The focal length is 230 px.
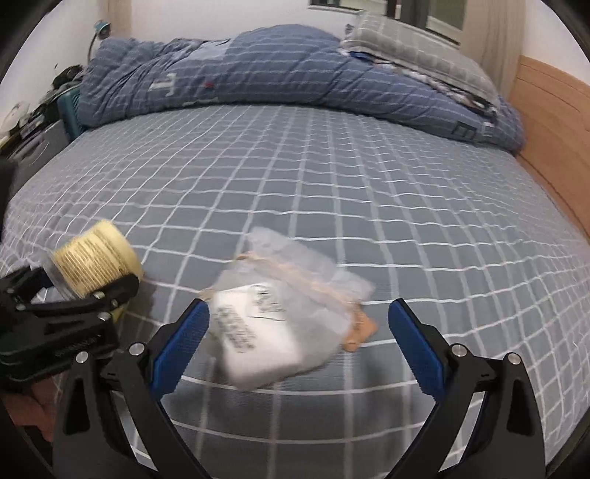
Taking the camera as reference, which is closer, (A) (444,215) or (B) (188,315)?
(B) (188,315)

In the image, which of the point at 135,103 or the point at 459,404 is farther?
the point at 135,103

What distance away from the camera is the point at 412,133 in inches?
22.91

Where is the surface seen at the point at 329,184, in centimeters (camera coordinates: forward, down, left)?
(31.3, -7.9, -4.1)

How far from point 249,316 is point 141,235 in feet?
0.587

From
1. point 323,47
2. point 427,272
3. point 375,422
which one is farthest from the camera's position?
point 323,47

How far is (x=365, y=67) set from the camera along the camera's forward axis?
0.542m

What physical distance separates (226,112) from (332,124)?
32.6cm

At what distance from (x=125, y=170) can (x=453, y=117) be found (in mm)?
945

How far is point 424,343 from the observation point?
7.4 centimetres

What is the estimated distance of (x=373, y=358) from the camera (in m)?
0.149

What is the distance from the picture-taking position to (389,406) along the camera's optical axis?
12.2cm

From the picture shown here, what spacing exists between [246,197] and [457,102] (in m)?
0.831

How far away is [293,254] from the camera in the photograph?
6.69 inches

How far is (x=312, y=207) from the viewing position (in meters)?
0.269

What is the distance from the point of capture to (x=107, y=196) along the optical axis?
0.873 ft

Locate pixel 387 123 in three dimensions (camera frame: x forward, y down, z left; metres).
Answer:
(0.618, -0.374, -0.278)
